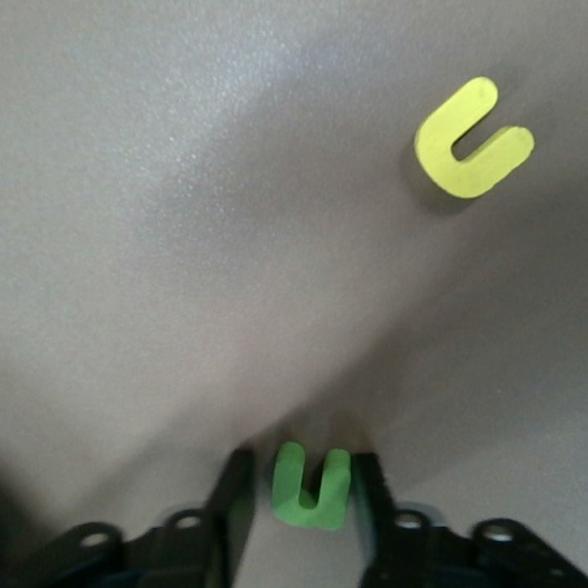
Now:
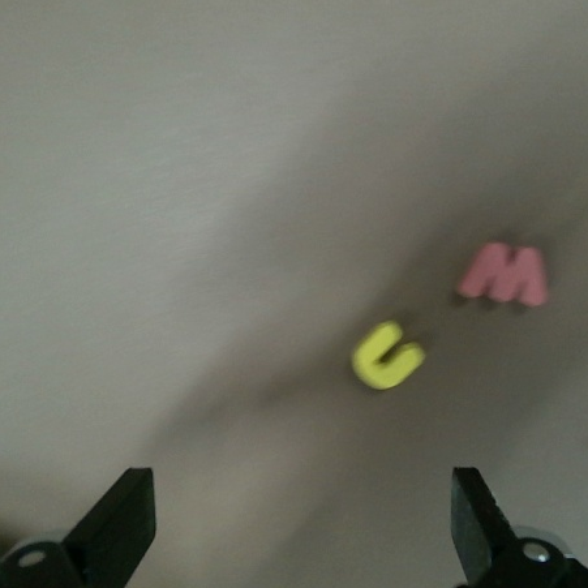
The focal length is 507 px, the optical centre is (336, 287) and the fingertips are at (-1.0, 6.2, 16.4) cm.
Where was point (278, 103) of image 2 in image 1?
out of view
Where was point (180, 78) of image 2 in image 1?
out of view
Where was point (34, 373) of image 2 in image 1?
out of view
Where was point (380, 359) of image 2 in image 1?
[457, 151]
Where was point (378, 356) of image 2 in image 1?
[456, 137]
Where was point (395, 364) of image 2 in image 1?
[483, 158]
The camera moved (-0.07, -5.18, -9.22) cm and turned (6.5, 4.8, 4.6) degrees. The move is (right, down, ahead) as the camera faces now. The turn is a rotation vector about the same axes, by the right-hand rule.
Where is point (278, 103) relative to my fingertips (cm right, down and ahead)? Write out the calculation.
Match in image 1: out of view, so can't triangulate
Estimated depth ≈ 20.0 cm
Right of the camera = (x − centre x) × depth / focal length = (278 − 336) × 20.0 / 507 = -2.3 cm
Down from the camera = (y − centre y) × depth / focal length = (103 − 287) × 20.0 / 507 = -7.3 cm
Offset = (right, down, depth) − fingertips = (-2.3, -7.3, 20.0) − (-1.0, 6.2, 16.4) = (-1.3, -13.5, 3.6) cm
Is that point where the fingertips would close? no
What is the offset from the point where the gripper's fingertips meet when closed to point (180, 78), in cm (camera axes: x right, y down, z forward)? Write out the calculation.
Match in image 1: out of view, so can't triangulate
Estimated depth ≈ 19.6 cm
Right of the camera = (x − centre x) × depth / focal length = (180 − 336) × 19.6 / 507 = -6.0 cm
Down from the camera = (y − centre y) × depth / focal length = (78 − 287) × 19.6 / 507 = -8.1 cm
Offset = (right, down, depth) − fingertips = (-6.0, -8.1, 19.6) − (-1.0, 6.2, 16.4) = (-5.0, -14.3, 3.2) cm
Is that point where the fingertips would close? no
